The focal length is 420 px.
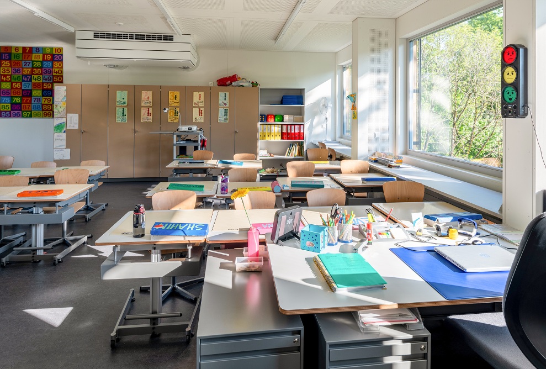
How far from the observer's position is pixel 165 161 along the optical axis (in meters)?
10.3

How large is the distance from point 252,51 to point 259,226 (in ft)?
27.9

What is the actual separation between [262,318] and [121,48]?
8357mm

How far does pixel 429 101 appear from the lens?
6398mm

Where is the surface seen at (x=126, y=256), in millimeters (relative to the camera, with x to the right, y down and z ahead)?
(-1743, 849, 4977)

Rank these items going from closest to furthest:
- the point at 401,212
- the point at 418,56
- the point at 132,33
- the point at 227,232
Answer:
the point at 227,232 < the point at 401,212 < the point at 418,56 < the point at 132,33

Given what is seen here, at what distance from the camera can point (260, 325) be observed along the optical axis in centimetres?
198

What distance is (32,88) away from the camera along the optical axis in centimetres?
1030

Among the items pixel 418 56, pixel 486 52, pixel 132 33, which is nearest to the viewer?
pixel 486 52

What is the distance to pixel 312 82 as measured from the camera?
1100 centimetres

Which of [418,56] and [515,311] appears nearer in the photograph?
[515,311]

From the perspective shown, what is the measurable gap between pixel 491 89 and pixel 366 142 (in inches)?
102

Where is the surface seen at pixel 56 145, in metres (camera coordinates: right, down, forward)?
(-5.20, -0.95, 10.05)

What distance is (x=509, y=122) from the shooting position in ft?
10.9

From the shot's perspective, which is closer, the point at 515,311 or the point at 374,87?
the point at 515,311

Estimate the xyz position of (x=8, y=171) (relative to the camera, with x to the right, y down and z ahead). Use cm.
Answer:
(-390, -19, 617)

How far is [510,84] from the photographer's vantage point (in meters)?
3.11

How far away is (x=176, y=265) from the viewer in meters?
2.82

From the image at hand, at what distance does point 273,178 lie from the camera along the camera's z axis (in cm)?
1008

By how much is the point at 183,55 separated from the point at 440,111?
571 cm

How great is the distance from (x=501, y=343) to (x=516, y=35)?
2.36 metres

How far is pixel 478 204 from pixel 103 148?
8.68 m

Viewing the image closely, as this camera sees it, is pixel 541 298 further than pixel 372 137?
No
